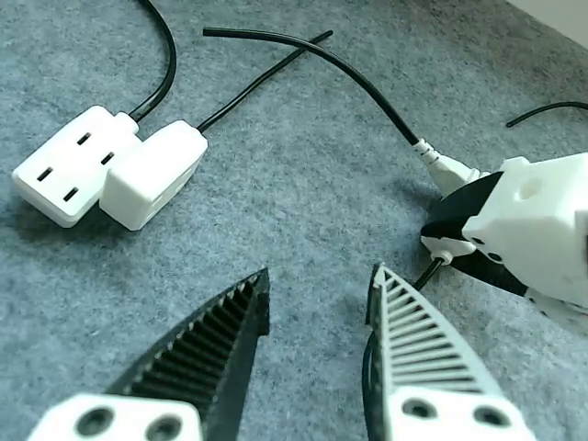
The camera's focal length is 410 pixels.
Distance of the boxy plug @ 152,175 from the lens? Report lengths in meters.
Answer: 0.165 m.
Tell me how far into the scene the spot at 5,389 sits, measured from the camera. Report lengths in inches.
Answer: 6.0 in.
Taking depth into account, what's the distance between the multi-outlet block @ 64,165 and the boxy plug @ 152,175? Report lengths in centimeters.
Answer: 3.6 cm.
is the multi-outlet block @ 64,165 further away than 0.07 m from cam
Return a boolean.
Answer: True
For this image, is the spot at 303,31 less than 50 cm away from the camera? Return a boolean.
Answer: True
